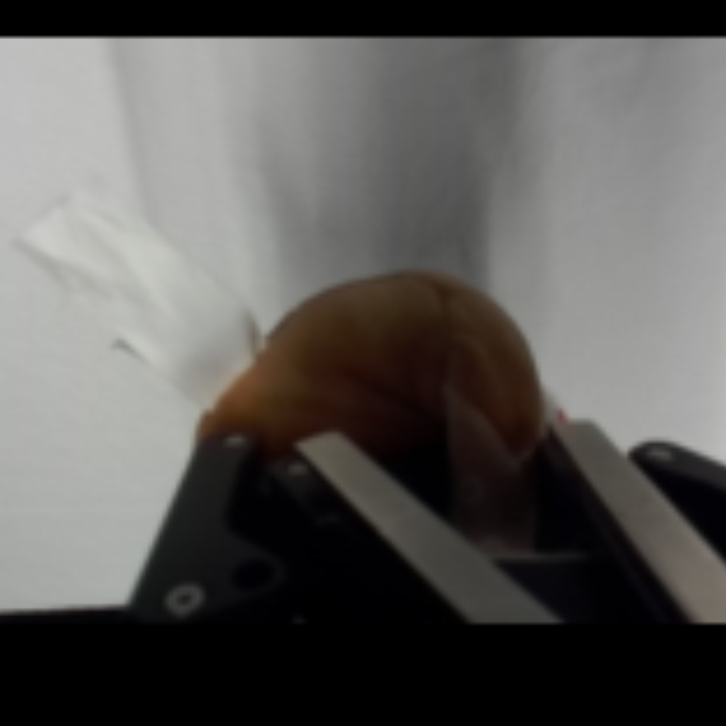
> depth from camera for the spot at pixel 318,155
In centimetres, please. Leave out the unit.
31.6
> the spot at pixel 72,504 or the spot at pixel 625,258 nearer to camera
spot at pixel 625,258
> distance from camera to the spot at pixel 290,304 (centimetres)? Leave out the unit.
35.0
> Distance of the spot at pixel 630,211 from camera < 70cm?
Yes
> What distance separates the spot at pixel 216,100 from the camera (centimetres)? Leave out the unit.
30.7
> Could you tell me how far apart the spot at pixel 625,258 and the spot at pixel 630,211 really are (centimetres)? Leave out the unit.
2.7
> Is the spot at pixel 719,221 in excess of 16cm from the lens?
Yes
